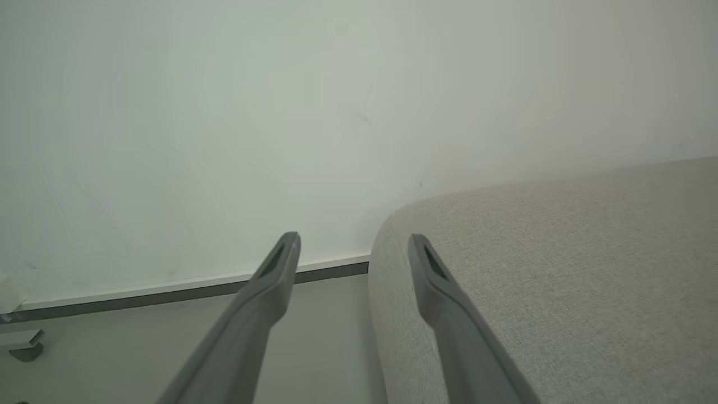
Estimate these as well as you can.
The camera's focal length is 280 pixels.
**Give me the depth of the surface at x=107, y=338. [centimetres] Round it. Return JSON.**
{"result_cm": 67}

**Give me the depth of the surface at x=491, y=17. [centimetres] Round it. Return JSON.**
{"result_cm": 50}

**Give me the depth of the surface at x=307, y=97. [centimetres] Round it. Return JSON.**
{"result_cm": 54}

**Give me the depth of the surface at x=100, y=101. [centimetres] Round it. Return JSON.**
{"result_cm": 50}

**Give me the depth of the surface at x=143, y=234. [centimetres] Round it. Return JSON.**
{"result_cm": 65}

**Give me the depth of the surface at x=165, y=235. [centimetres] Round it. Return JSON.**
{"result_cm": 66}

